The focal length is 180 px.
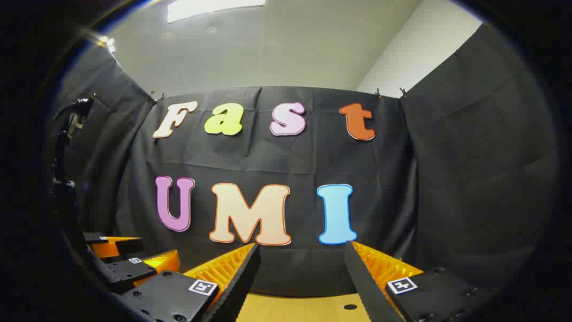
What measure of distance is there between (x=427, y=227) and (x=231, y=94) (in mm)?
1487

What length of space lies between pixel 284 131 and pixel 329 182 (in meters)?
0.392

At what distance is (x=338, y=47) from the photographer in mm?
1669

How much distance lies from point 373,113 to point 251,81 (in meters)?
2.121

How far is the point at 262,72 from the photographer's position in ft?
7.283

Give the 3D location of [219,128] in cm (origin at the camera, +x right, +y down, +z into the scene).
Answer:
(-38.8, -21.7, 93.7)

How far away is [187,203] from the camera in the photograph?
0.723 metres

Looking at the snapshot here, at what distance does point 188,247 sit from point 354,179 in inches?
36.39

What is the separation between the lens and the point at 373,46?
1.495m

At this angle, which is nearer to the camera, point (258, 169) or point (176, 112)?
point (258, 169)

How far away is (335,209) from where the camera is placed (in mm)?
736

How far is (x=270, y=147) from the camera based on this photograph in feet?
2.927

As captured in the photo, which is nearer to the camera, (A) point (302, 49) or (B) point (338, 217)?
(B) point (338, 217)

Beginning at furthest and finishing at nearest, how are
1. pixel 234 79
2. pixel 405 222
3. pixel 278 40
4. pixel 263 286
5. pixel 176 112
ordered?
pixel 234 79 > pixel 278 40 > pixel 176 112 > pixel 405 222 > pixel 263 286

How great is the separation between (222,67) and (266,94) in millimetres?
1707

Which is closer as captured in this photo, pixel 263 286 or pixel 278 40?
pixel 263 286

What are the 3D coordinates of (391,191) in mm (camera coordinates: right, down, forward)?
(528, 171, 733)

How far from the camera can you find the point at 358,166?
2.676 feet

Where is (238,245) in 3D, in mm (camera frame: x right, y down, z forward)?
(-225, 426, 674)

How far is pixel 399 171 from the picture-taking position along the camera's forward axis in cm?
76.9

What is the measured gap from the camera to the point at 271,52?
1.860 meters

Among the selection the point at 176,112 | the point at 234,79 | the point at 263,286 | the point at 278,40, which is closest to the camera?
the point at 263,286

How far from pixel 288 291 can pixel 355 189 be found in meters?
0.653
